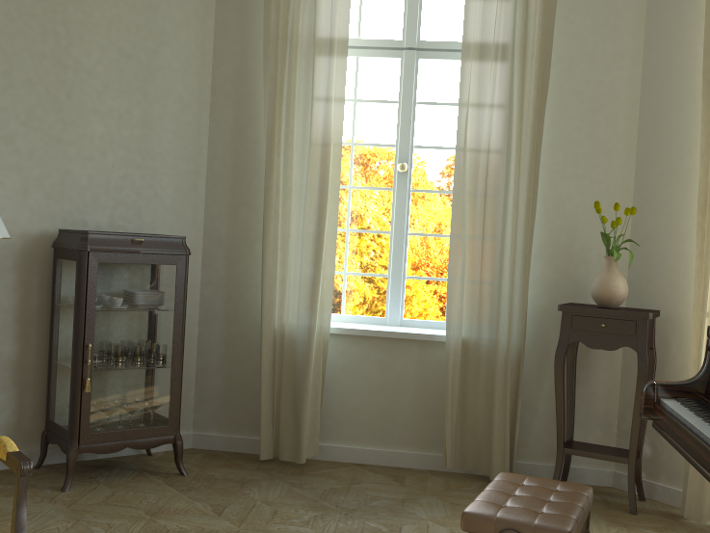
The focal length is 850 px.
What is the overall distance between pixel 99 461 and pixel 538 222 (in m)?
3.04

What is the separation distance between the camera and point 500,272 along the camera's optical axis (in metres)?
5.12

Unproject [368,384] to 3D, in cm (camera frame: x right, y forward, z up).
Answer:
(9, 544, -75)

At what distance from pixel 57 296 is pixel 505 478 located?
9.28 feet

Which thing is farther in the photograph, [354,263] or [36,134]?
[354,263]

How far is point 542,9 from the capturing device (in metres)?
5.11

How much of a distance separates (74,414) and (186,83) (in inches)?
85.6

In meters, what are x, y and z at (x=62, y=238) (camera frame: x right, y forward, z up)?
(-1.64, 4.79, 0.16)

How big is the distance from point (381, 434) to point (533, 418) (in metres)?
0.96

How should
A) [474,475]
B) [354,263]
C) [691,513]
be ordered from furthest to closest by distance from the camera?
[354,263], [474,475], [691,513]

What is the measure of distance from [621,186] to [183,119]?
2762 mm

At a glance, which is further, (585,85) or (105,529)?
(585,85)

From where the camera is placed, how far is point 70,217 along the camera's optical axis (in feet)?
16.5

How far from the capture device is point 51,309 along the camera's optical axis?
4.87 meters

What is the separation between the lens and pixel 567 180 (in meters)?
5.25

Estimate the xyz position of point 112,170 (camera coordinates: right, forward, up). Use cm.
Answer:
(-146, 516, 58)

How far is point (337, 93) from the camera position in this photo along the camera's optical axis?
5245 millimetres

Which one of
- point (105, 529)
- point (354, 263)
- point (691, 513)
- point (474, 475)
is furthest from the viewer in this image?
point (354, 263)

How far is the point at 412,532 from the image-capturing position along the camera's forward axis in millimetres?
4214

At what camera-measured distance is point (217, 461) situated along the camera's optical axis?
5.31 meters

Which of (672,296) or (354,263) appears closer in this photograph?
(672,296)

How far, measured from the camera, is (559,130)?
5248 millimetres

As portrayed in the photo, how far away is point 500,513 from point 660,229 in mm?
2810
